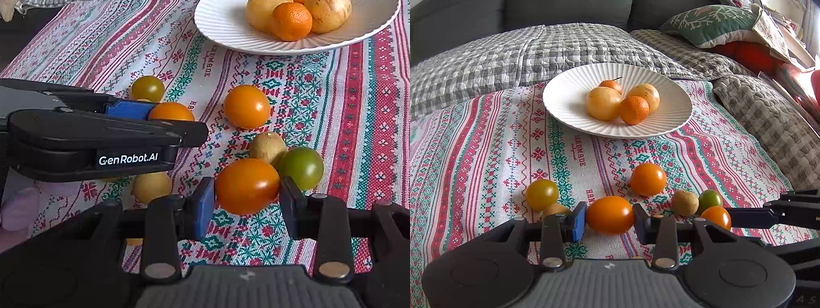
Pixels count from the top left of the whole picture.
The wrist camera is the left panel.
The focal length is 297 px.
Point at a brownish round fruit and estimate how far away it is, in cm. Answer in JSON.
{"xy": [267, 148], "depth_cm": 18.9}
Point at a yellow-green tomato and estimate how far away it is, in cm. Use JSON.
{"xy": [148, 89], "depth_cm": 26.0}
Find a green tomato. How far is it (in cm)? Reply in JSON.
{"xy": [303, 167], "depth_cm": 17.0}
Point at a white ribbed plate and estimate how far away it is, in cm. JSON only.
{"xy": [221, 20], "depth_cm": 30.0}
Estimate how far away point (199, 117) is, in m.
0.251
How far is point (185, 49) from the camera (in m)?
0.310
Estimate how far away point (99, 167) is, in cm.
11.3
